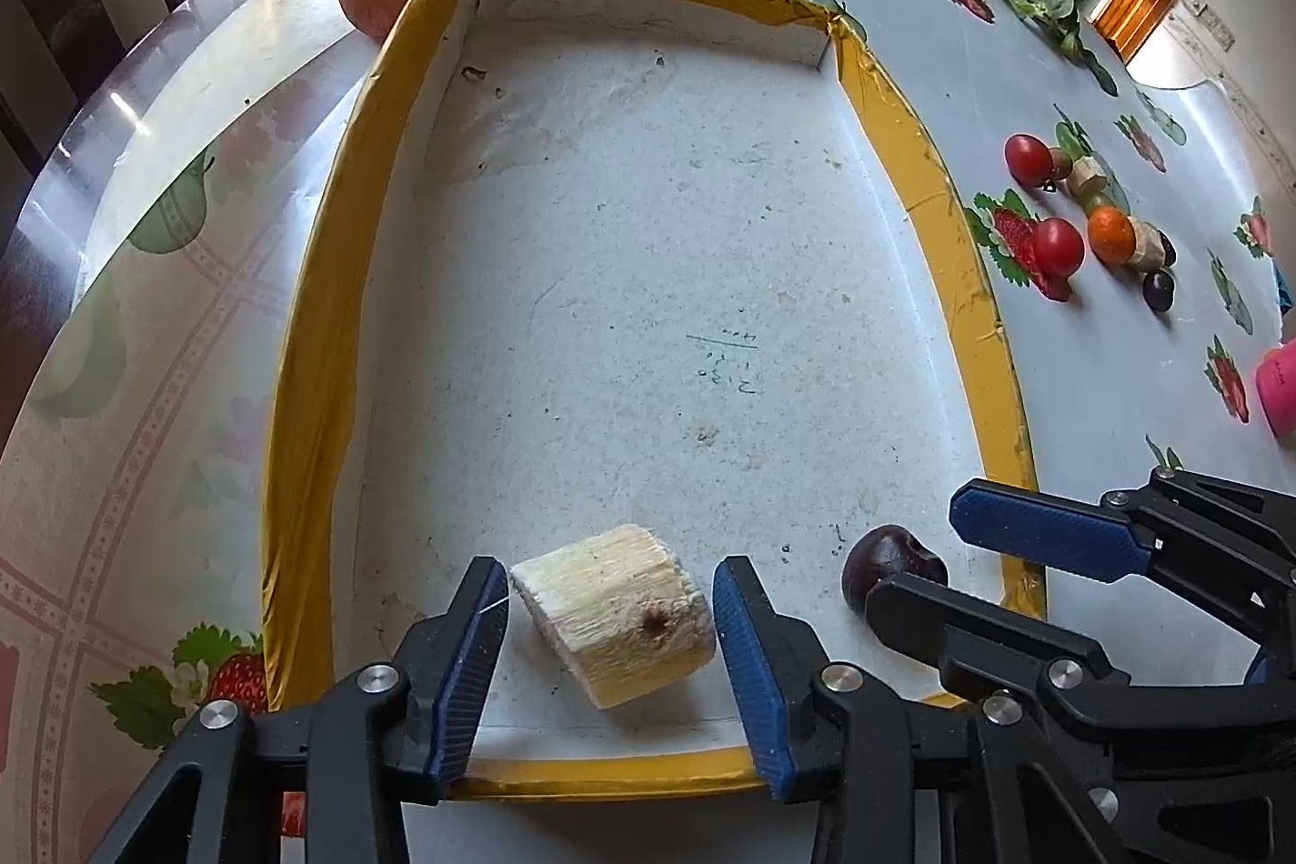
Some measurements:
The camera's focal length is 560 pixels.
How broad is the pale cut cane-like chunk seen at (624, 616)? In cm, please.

roughly 2.8 cm

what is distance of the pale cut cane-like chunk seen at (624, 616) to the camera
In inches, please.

roughly 3.8 in

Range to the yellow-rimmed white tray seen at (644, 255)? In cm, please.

roughly 17.7 cm

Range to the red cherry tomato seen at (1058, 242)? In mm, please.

roughly 197 mm

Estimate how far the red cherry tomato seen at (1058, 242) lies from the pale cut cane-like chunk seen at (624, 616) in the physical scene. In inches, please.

roughly 10.6 in

